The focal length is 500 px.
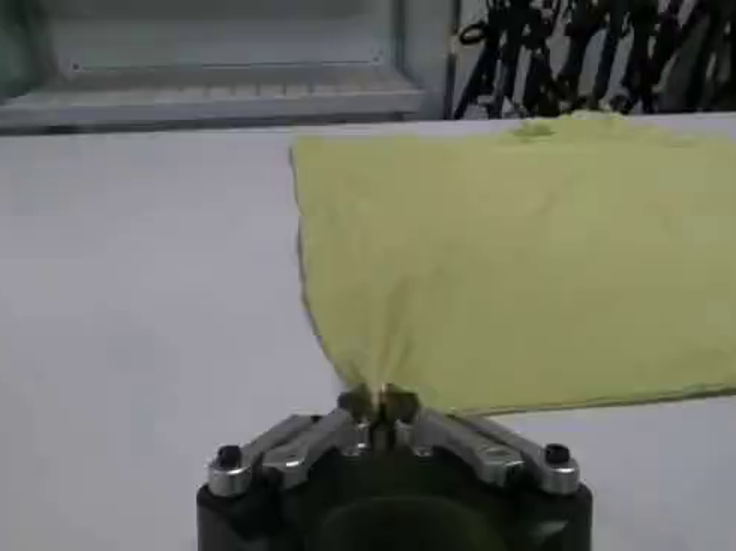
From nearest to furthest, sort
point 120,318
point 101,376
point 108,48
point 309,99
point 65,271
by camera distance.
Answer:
point 101,376 < point 120,318 < point 65,271 < point 309,99 < point 108,48

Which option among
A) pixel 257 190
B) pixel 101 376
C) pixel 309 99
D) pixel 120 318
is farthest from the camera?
pixel 309 99

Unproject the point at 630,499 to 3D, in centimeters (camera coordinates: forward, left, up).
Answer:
(19.2, -10.1, -8.6)

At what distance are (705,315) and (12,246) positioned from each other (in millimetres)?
465

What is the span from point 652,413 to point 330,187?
1.019 feet

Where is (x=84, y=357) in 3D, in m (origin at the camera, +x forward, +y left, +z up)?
(0.253, 0.150, -0.043)

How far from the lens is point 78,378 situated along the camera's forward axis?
0.239m

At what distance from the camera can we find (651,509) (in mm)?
189

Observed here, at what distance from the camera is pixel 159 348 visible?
26.1cm

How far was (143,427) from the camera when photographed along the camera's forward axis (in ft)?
0.705

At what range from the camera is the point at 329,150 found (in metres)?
0.533

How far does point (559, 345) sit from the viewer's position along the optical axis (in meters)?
0.272

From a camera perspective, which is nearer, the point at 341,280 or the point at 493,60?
the point at 341,280

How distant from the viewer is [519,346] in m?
0.269

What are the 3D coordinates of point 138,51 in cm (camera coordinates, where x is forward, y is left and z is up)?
(124.9, 59.2, 57.7)

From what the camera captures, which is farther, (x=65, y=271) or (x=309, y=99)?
(x=309, y=99)

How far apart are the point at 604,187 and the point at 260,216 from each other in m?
0.312

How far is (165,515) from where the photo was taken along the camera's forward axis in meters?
0.180

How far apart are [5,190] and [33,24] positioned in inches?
40.39

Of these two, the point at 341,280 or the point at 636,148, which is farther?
the point at 636,148

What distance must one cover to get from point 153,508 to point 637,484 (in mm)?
189

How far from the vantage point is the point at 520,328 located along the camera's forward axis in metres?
0.282

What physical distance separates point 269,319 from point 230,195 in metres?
0.194
